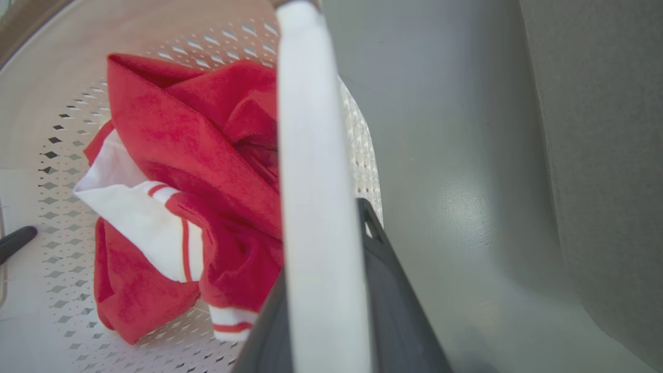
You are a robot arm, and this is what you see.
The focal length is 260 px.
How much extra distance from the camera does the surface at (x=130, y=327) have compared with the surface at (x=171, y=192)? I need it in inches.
1.6 in

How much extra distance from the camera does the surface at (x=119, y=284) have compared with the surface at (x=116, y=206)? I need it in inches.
1.6 in

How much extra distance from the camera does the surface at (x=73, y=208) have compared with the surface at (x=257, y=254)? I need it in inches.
2.4 in

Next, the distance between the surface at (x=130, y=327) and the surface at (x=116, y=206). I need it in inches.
4.0 in

